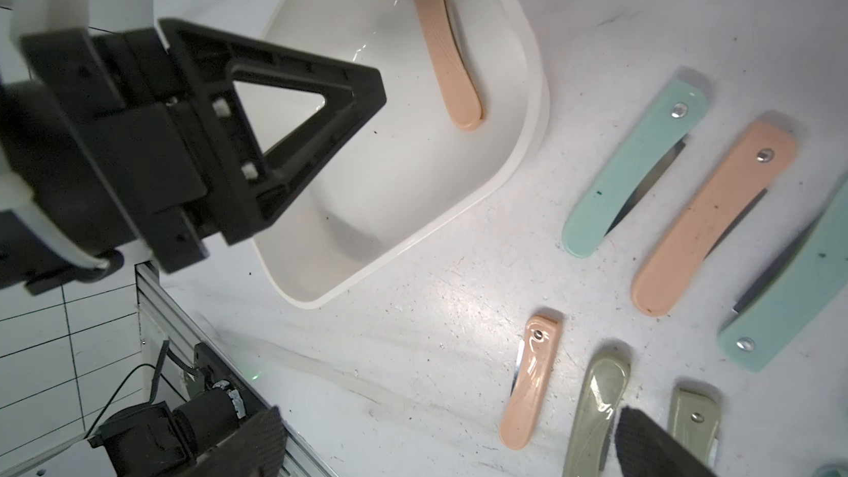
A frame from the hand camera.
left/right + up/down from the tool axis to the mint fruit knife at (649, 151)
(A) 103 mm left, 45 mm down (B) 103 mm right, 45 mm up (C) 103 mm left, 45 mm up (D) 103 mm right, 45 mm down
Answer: B
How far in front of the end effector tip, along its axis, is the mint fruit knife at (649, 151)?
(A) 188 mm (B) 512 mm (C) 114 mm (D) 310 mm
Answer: C
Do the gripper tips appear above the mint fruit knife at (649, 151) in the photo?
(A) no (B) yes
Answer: A
